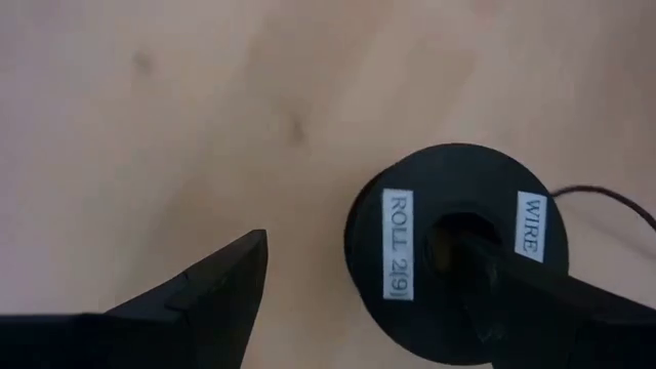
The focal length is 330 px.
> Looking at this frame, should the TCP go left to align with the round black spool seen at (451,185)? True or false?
false
